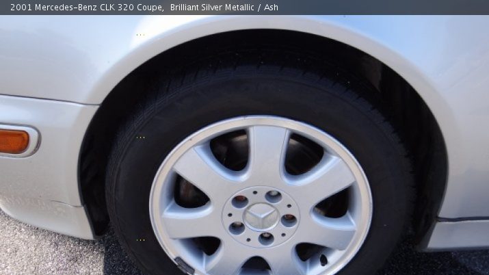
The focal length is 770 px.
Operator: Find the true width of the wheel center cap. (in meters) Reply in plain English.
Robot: Maybe 0.07 m.
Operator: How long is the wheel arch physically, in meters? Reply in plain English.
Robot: Probably 0.72 m.
